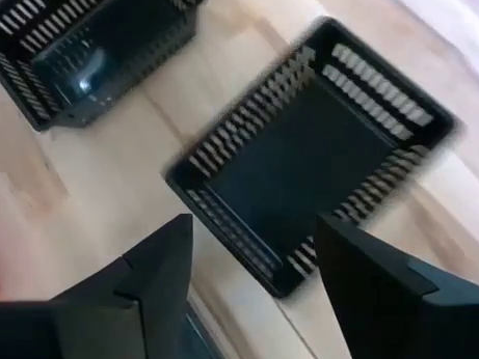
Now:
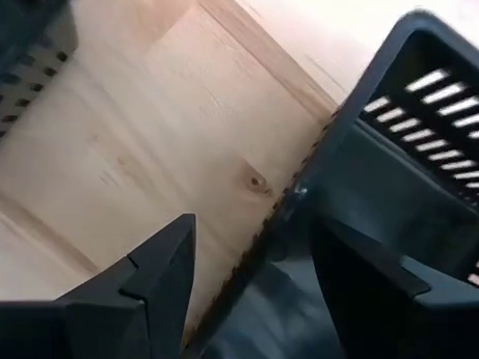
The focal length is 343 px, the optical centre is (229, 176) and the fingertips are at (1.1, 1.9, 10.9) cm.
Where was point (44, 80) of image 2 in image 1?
[183, 44]
